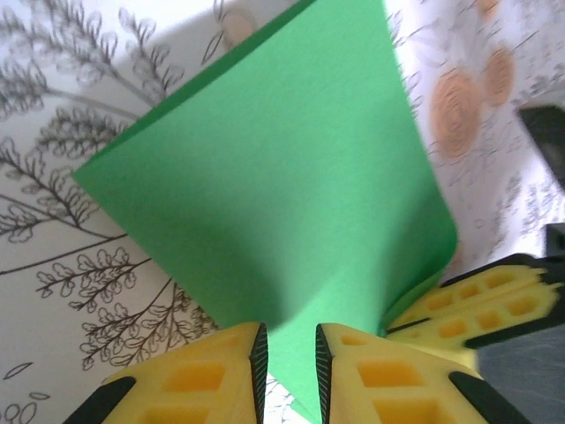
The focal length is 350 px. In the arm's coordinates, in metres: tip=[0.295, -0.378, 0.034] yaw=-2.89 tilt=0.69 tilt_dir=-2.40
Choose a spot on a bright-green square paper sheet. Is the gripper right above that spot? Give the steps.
Bright-green square paper sheet: pixel (275, 185)
Where the gripper would land: (277, 328)
Gap right in the picture ≈ -0.004 m
Gap up in the picture ≈ 0.042 m
Picture right, in the arm's axes = (cos(yaw), sin(yaw)) = (cos(-2.89), sin(-2.89)) = (-0.969, -0.249)
Picture up, in the arm's axes = (-sin(yaw), cos(yaw)) = (0.249, -0.969)
Move = gap right * picture right + gap up * picture up = -0.004 * (-0.969, -0.249) + 0.042 * (0.249, -0.969) = (0.014, -0.040) m
Target = tip + move = (0.295, -0.378) + (0.014, -0.040) = (0.309, -0.418) m
Length of the move = sqrt(0.014^2 + (-0.040)^2) = 0.042 m
Lined up (within 0.02 m)? 0.042 >= 0.02, so no
